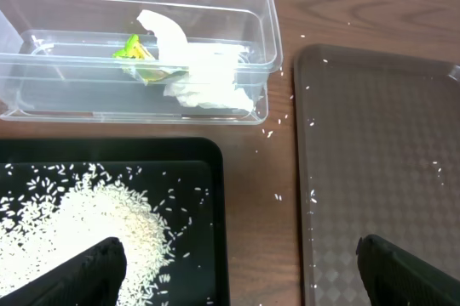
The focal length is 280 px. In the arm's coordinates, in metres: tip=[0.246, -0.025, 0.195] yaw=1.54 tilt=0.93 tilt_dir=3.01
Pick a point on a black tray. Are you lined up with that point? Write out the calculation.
Black tray: pixel (185, 158)
Where the gripper would land if lowered straight down: (209, 276)
Error right in the picture ~ -0.036 m
Error up in the picture ~ 0.125 m
Picture right, in the arm's axes = (cos(yaw), sin(yaw)) = (cos(1.54), sin(1.54)) = (0.031, 1.000)
Picture up, in the arm's axes = (-sin(yaw), cos(yaw)) = (-1.000, 0.031)
Move = error right * picture right + error up * picture up = -0.036 * (0.031, 1.000) + 0.125 * (-1.000, 0.031) = (-0.126, -0.032) m
Goal = tip + move = (0.246, -0.025) + (-0.126, -0.032) = (0.120, -0.057) m
Length of the move = sqrt((-0.126)**2 + (-0.032)**2) = 0.130 m
Lined up (within 0.02 m)? 0.130 >= 0.02, so no
